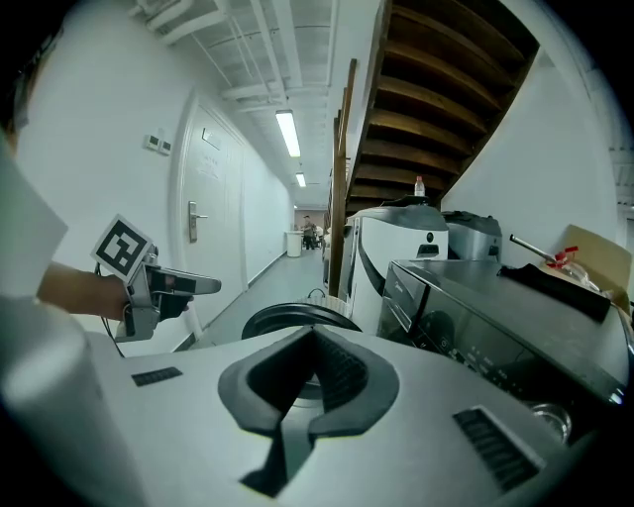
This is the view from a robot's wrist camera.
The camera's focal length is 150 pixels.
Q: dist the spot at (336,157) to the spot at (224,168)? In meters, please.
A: 1.28
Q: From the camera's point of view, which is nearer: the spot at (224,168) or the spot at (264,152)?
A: spot at (224,168)
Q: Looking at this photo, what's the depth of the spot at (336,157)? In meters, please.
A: 1.59
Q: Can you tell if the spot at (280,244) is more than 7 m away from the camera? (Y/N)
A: N
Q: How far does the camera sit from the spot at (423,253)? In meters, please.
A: 0.67
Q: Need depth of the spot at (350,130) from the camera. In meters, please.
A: 1.47
